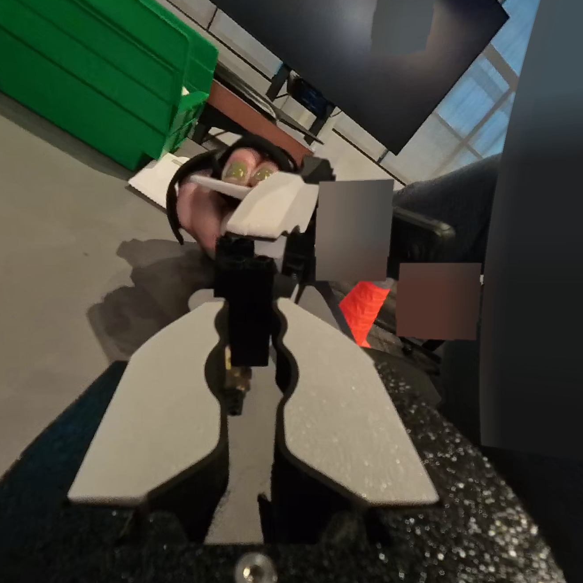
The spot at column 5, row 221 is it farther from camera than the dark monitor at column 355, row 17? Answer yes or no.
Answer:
no
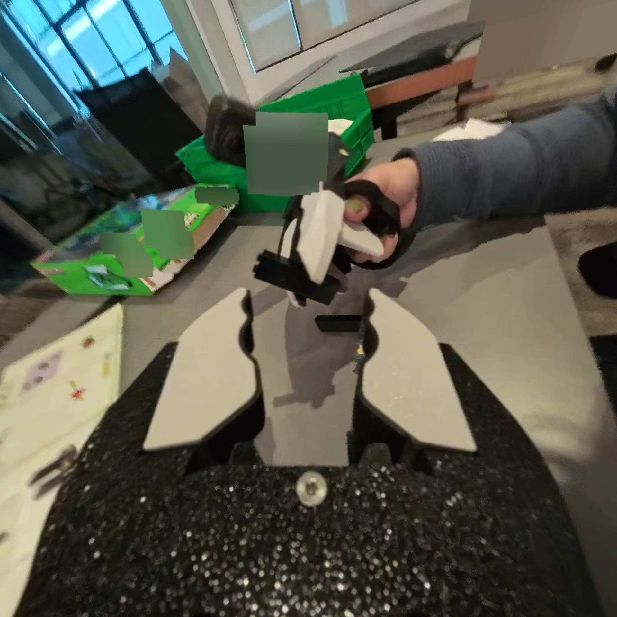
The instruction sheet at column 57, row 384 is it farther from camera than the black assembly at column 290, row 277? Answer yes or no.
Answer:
yes
